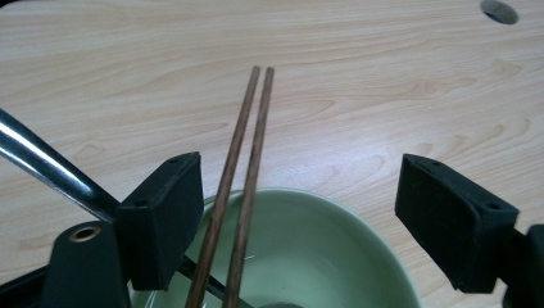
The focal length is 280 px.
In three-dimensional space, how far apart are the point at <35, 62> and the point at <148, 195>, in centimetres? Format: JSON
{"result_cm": 25.0}
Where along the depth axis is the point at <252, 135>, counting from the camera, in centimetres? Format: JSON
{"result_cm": 22.5}
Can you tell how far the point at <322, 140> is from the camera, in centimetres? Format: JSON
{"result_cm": 23.1}
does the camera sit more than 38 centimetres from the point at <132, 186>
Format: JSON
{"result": false}
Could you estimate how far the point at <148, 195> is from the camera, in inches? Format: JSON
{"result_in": 2.7}
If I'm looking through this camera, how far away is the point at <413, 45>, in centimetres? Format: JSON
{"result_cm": 30.1}
